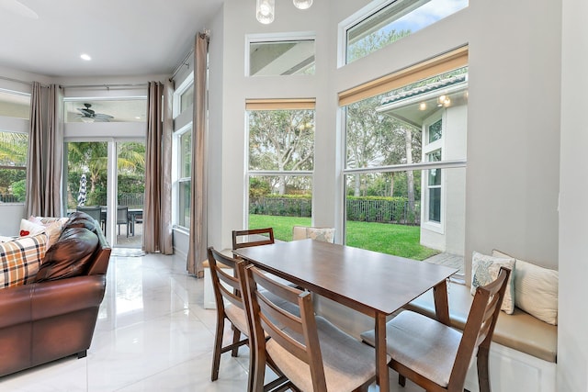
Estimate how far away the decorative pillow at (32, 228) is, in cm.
276.0
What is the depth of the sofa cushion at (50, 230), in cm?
233.8
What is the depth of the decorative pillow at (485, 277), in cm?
167.7
